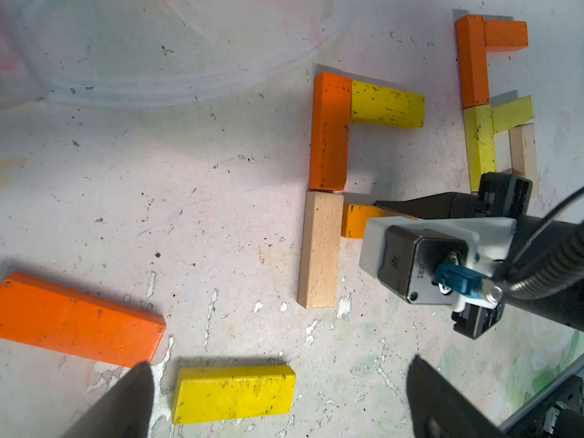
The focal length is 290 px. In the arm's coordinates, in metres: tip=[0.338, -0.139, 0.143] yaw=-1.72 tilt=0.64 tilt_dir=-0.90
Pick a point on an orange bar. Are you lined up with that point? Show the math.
Orange bar: pixel (39, 314)
Going straight down, the gripper lands at: (198, 271)
Offset right in the picture ≈ -0.086 m
Offset up in the picture ≈ -0.010 m
Picture right, in the arm's axes = (cos(yaw), sin(yaw)) = (cos(-1.72), sin(-1.72)) = (-0.149, -0.989)
Picture up, in the arm's axes = (-sin(yaw), cos(yaw)) = (0.989, -0.149)
Move = offset right * picture right + offset up * picture up = -0.086 * (-0.149, -0.989) + (-0.010) * (0.989, -0.149) = (0.003, 0.087) m
Goal = tip + move = (0.338, -0.139) + (0.003, 0.087) = (0.341, -0.052) m
Distance to move = sqrt(0.003^2 + 0.087^2) = 0.087 m
Lined up (within 0.02 m)? 0.087 >= 0.02, so no
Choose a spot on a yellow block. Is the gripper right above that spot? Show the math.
Yellow block: pixel (217, 394)
Going straight down, the gripper lands at: (198, 271)
Offset right in the picture ≈ 0.012 m
Offset up in the picture ≈ -0.080 m
Picture right, in the arm's axes = (cos(yaw), sin(yaw)) = (cos(-1.72), sin(-1.72)) = (-0.149, -0.989)
Picture up, in the arm's axes = (-sin(yaw), cos(yaw)) = (0.989, -0.149)
Move = offset right * picture right + offset up * picture up = 0.012 * (-0.149, -0.989) + (-0.080) * (0.989, -0.149) = (-0.081, 0.000) m
Goal = tip + move = (0.338, -0.139) + (-0.081, 0.000) = (0.257, -0.139) m
Distance to move = sqrt((-0.081)^2 + 0.000^2) = 0.081 m
Lined up (within 0.02 m)? 0.081 >= 0.02, so no
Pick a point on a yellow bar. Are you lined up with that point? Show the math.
Yellow bar: pixel (514, 113)
Going straight down, the gripper lands at: (198, 271)
Offset right in the picture ≈ 0.372 m
Offset up in the picture ≈ 0.142 m
Picture right, in the arm's axes = (cos(yaw), sin(yaw)) = (cos(-1.72), sin(-1.72)) = (-0.149, -0.989)
Picture up, in the arm's axes = (-sin(yaw), cos(yaw)) = (0.989, -0.149)
Move = offset right * picture right + offset up * picture up = 0.372 * (-0.149, -0.989) + 0.142 * (0.989, -0.149) = (0.085, -0.389) m
Goal = tip + move = (0.338, -0.139) + (0.085, -0.389) = (0.423, -0.528) m
Distance to move = sqrt(0.085^2 + (-0.389)^2) = 0.398 m
Lined up (within 0.02 m)? 0.398 >= 0.02, so no
